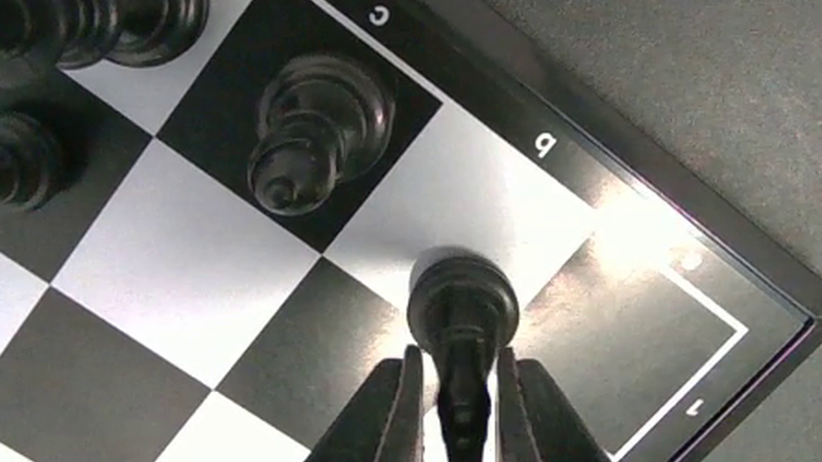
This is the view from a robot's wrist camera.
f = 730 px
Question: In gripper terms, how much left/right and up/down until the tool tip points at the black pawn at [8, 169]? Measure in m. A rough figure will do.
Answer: left: 0.06 metres, then up: 0.02 metres

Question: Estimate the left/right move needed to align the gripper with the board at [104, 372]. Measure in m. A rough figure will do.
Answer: left: 0.06 metres

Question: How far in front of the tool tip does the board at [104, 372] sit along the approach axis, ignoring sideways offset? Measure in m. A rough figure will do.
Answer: 0.02 metres

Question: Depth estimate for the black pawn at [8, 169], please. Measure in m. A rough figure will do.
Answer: 0.10 metres

